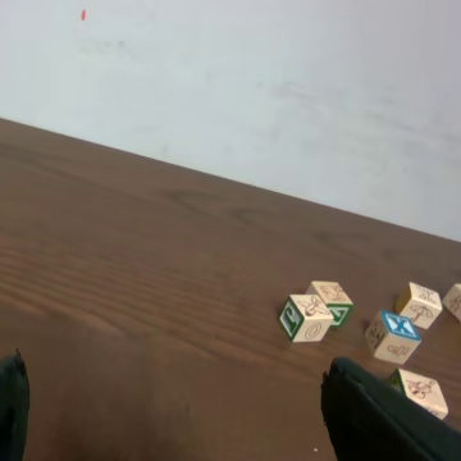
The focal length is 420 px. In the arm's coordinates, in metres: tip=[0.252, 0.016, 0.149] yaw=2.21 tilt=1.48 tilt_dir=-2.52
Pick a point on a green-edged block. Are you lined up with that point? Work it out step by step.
Green-edged block: at (341, 311)
Spot straight below the gripper: below the image
Gap right in the image ≈ 0.183 m
Gap up in the image ≈ 0.215 m
Image right, in the arm's axes = (cos(yaw), sin(yaw)) = (cos(2.21), sin(2.21)) = (-0.597, 0.803)
Image up, in the arm's axes = (-sin(yaw), cos(yaw)) = (-0.803, -0.597)
Move = gap right * image right + gap up * image up = 0.183 * (-0.597, 0.803) + 0.215 * (-0.803, -0.597) = (-0.282, 0.019) m
New position = tip + move = (0.252, 0.016) + (-0.282, 0.019) = (-0.030, 0.035) m
Distance to move = sqrt((-0.282)^2 + 0.019^2) = 0.283 m
Lined up (within 0.02 m)? 0.283 >= 0.02, so no
